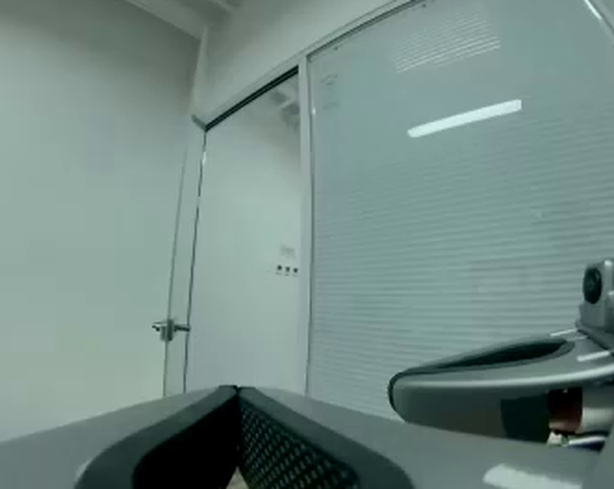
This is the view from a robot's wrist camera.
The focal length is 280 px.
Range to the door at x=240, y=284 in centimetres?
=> Approximately 135.0 cm.
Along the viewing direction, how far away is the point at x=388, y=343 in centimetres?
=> Approximately 89.3 cm.
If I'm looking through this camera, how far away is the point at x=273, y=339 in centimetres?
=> Approximately 117.6 cm.
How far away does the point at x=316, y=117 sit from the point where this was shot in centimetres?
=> Approximately 120.5 cm.
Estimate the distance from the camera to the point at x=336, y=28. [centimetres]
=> Approximately 123.7 cm.
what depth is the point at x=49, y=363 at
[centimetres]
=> Approximately 98.9 cm.
